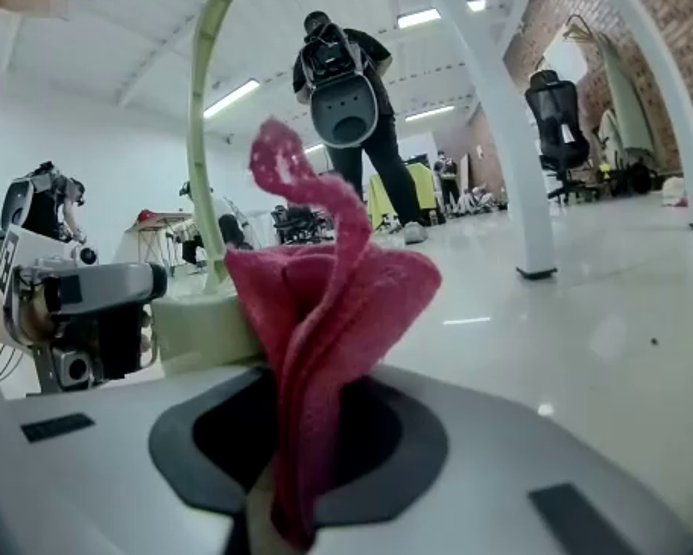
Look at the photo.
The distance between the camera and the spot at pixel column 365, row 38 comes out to 94.3 cm.
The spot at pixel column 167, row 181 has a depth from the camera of 283.0 cm.
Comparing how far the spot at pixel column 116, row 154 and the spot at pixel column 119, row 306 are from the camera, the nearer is the spot at pixel column 119, row 306.
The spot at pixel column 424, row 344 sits 24.3 cm from the camera.
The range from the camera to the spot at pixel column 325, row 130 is 98.4 cm.
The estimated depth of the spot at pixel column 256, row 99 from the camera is 317.0 cm.
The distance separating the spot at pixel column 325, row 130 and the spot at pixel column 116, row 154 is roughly 344.9 cm.
